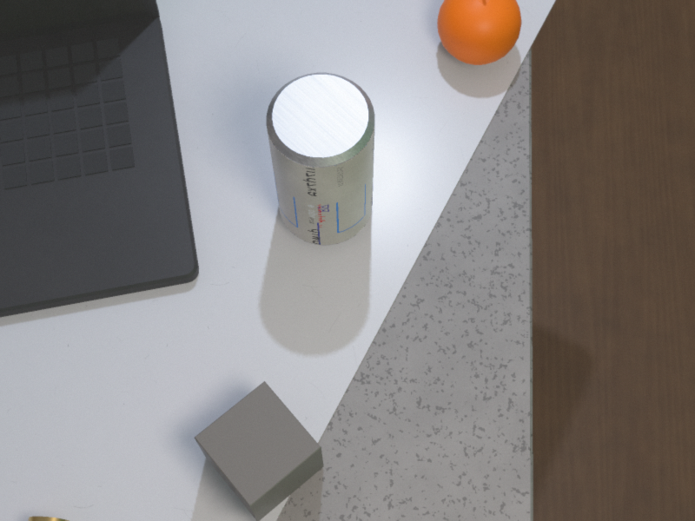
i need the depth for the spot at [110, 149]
about 29.6 inches
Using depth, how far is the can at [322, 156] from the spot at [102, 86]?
about 9.1 inches
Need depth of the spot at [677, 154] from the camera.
about 58.2 inches
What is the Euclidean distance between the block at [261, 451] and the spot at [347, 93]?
about 8.7 inches
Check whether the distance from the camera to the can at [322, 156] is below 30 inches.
yes
